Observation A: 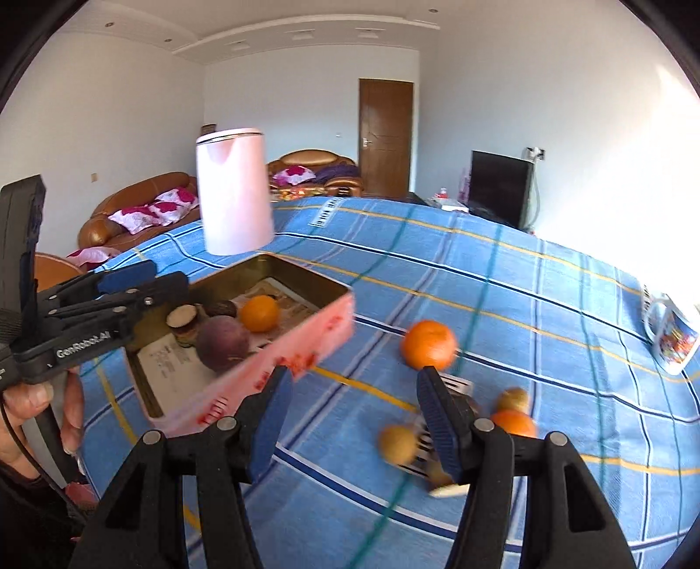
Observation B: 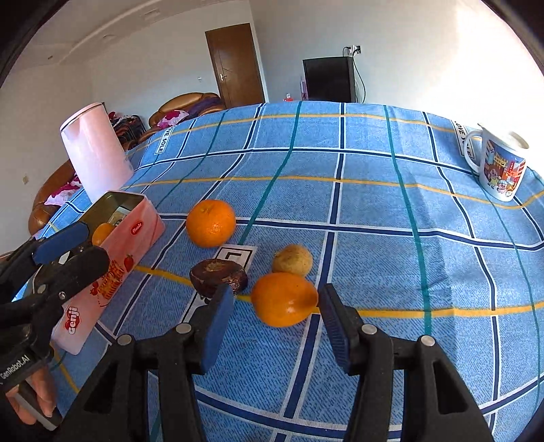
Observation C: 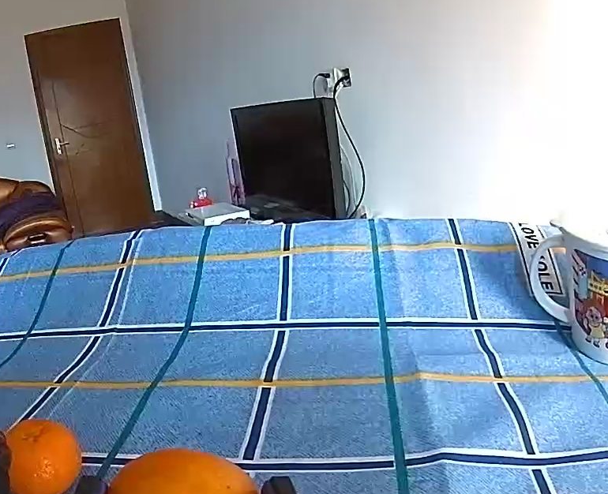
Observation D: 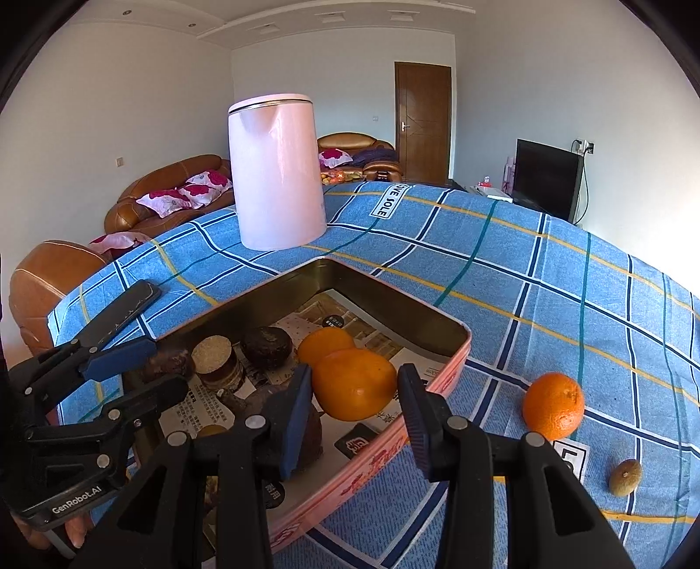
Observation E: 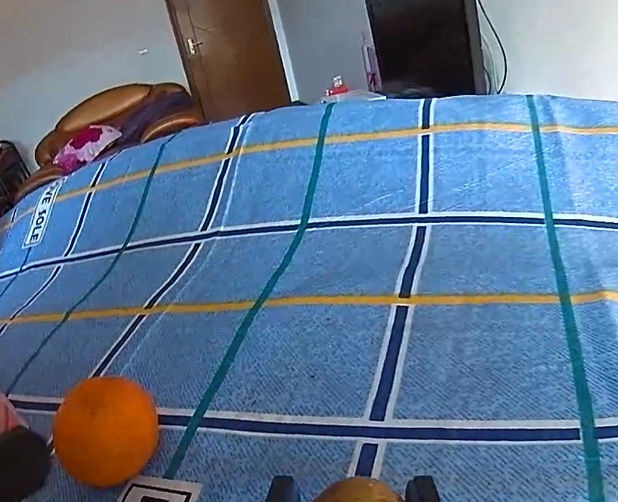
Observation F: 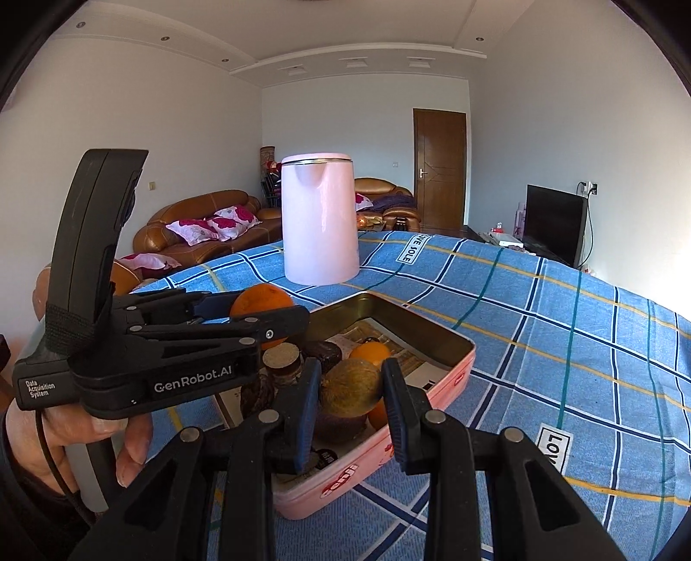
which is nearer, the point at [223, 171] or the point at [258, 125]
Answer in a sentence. Depth-wise, of the point at [223, 171] and the point at [258, 125], the nearer is the point at [223, 171].
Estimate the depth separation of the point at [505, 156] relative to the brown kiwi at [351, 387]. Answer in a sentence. Along the viewing axis, the point at [505, 156] lies beyond the brown kiwi at [351, 387] by 2187 millimetres.
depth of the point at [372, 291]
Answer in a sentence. In camera coordinates, the point at [372, 291] has a depth of 407 millimetres.
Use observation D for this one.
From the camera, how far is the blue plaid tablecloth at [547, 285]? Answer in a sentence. The range from the camera to the blue plaid tablecloth at [547, 285] is 257 millimetres.
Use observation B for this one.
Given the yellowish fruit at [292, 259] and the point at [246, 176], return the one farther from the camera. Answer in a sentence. Checking the yellowish fruit at [292, 259] against the point at [246, 176], the farther from the camera turns out to be the point at [246, 176].
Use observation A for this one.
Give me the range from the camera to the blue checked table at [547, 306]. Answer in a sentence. The photo places the blue checked table at [547, 306] at a depth of 293 millimetres.
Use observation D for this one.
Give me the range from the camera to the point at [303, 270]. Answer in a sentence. The camera sees the point at [303, 270] at a depth of 227 millimetres.
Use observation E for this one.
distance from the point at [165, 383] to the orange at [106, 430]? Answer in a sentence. The direct distance between the point at [165, 383] and the orange at [106, 430] works out to 56 millimetres.
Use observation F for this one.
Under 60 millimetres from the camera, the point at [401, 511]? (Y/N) N
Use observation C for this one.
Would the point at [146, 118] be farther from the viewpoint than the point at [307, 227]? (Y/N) Y
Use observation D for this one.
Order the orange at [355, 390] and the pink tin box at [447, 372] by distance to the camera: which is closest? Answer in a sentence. Of the orange at [355, 390] and the pink tin box at [447, 372], the one in front from the camera's view is the orange.
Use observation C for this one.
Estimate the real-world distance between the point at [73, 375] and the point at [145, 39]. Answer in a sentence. Taking depth into account, the point at [73, 375] and the point at [145, 39] are 4039 millimetres apart.
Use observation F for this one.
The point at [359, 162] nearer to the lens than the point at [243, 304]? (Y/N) N
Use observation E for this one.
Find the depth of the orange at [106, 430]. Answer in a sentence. The orange at [106, 430] appears at a camera distance of 154 millimetres.
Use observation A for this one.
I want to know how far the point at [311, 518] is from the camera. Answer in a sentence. Relative to the camera, the point at [311, 518] sits at a depth of 117 millimetres.
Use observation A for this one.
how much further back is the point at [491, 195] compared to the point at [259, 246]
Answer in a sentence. Along the optical axis, the point at [491, 195] is offset behind the point at [259, 246] by 1151 millimetres.
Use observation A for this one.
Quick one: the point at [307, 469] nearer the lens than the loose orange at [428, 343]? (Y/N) Y
